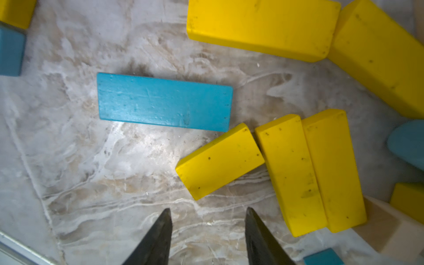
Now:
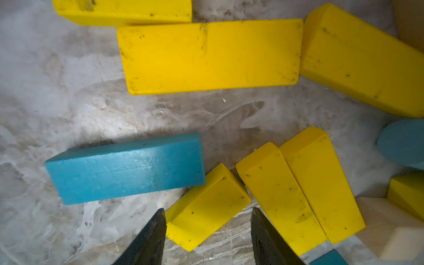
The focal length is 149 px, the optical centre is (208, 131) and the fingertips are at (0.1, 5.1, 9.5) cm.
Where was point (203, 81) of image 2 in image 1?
[249, 34]
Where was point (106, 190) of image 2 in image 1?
[141, 112]
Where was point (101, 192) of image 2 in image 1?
[137, 112]
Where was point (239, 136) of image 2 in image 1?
[263, 102]
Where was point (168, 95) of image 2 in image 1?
[212, 46]
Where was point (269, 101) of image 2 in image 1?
[297, 76]
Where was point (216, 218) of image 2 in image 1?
[229, 170]
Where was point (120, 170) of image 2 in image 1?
[158, 97]
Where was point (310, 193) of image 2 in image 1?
[320, 170]
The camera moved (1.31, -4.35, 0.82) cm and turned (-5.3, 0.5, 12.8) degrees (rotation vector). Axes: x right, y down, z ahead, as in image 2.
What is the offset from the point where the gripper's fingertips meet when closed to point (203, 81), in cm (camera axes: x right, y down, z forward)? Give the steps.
In image 1: (249, 34)
Lens distortion: small
Corrected for the turn = (249, 34) rotated by (5.3, -0.5, -12.8) degrees = (225, 6)
Disparity in y = 6 - 81 = -75 px
Pixels from centre = 6 - 131 = -125 px
Depth = (focal length * move down - pixels from centre * move ahead) / disparity = (149 * (-4.35) - (-125) * 0.82) / (-75) = (-648.15 - (-102.5)) / (-75) = -545.65 / (-75) = 7.3 cm
Right of the camera ~ -0.2 cm
Down from the camera ~ -2.3 cm
Offset = (right, down, depth) - fingertips = (-0.2, -2.3, 7.3) - (0.1, 5.1, 9.5) = (-0.3, -7.4, -2.2) cm
Would the fingertips close on that exact spot? no
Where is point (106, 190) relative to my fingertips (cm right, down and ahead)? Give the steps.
In image 1: (141, 112)
Lens distortion: small
Corrected for the turn = (141, 112) rotated by (5.3, -0.5, -12.8) degrees = (135, 114)
Disparity in y = 114 - 190 = -76 px
Pixels from centre = 114 - 131 = -17 px
Depth = (focal length * move down - pixels from centre * move ahead) / disparity = (149 * (-4.35) - (-17) * 0.82) / (-76) = (-648.15 - (-13.94)) / (-76) = -634.21 / (-76) = 8.3 cm
Right of the camera ~ -5.8 cm
Down from the camera ~ 3.1 cm
Offset = (right, down, depth) - fingertips = (-5.8, 3.1, 8.3) - (0.1, 5.1, 9.5) = (-5.9, -2.0, -1.2) cm
Would the fingertips close on that exact spot? no
